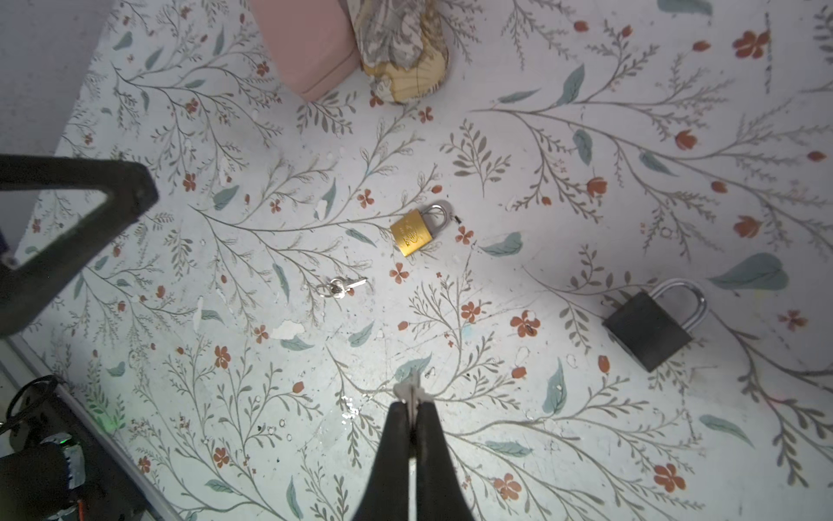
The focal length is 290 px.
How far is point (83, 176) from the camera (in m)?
0.110
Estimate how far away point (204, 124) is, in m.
0.291
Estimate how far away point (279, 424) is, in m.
0.235
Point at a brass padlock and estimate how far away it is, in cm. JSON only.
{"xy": [412, 235], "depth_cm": 20.7}
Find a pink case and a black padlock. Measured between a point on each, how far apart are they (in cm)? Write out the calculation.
Pink case: pixel (305, 28), depth ≈ 22.5 cm
Black padlock: pixel (649, 333), depth ≈ 16.2 cm
Offset in the image plane ≈ 29.7 cm
Depth offset = 22.5 - 16.2 = 6.3 cm
Total distance = √(offset in the image plane² + depth offset²) = √(29.7² + 6.3²) = 30.4 cm
